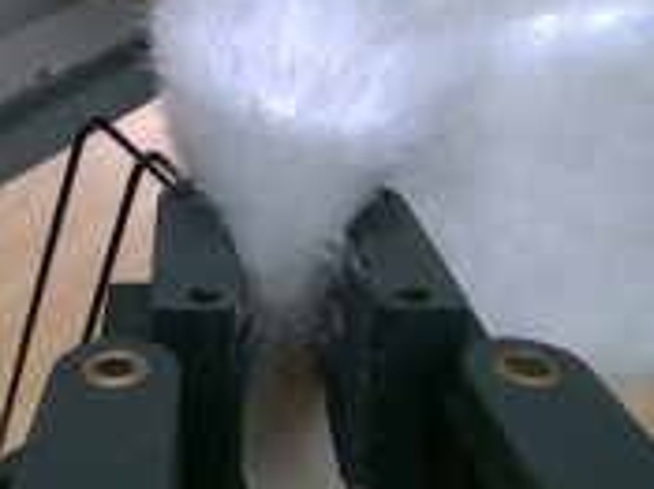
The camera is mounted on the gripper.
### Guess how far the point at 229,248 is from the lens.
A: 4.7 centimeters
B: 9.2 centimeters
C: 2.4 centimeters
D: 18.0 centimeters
B

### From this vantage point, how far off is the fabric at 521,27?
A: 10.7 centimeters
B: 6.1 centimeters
A

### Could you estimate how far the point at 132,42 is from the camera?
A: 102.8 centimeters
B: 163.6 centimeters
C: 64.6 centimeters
B

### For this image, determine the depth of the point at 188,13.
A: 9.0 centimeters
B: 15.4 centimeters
A

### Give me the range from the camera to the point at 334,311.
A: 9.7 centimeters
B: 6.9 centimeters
A

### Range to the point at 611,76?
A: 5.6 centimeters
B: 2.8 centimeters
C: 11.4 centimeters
C

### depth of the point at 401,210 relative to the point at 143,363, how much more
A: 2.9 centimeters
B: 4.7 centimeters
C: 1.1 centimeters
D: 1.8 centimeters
A

